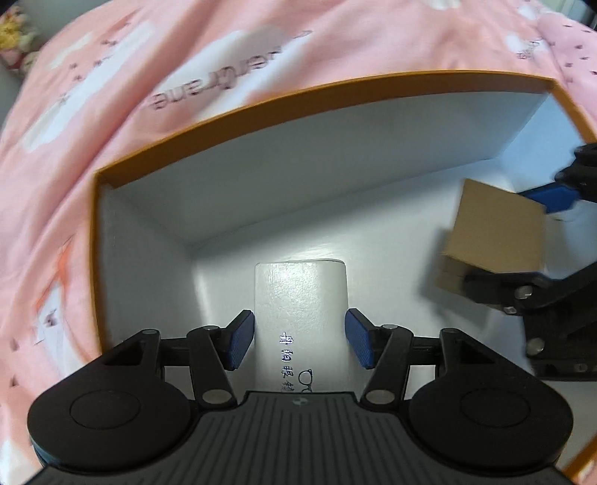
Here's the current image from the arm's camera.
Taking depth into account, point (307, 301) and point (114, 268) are 10.0 centimetres apart.
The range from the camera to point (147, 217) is 15.6 centimetres.
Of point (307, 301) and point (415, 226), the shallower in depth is point (307, 301).
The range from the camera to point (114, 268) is 11.3 centimetres.
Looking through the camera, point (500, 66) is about 14.6 centimetres away.
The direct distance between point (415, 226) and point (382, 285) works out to 5.4 centimetres.
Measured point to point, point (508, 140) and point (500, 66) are 6.5 centimetres apart.
